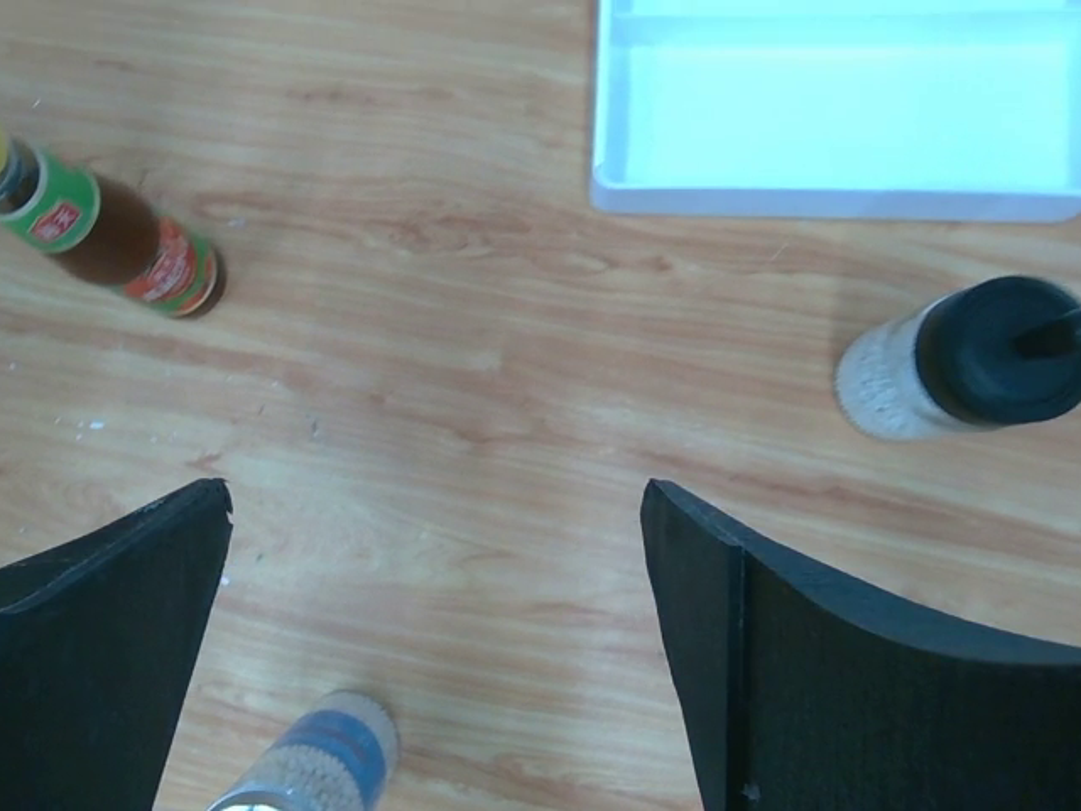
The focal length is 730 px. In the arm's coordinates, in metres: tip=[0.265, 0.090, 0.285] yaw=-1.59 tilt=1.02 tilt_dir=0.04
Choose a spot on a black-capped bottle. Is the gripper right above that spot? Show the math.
Black-capped bottle: at (968, 359)
Spot straight below the gripper: (496, 508)
Error right in the image ≈ 0.201 m
Error up in the image ≈ 0.061 m
Image right, in the arm's axes = (cos(yaw), sin(yaw)) = (cos(-1.59), sin(-1.59)) = (-0.019, -1.000)
Image up, in the arm's axes = (-sin(yaw), cos(yaw)) = (1.000, -0.019)
Move = error right * image right + error up * image up = 0.201 * (-0.019, -1.000) + 0.061 * (1.000, -0.019) = (0.057, -0.202) m
Goal = tip + move = (0.265, 0.090) + (0.057, -0.202) = (0.322, -0.112) m
Length of the move = sqrt(0.057^2 + (-0.202)^2) = 0.210 m
Lined up (within 0.02 m)? 0.210 >= 0.02, so no
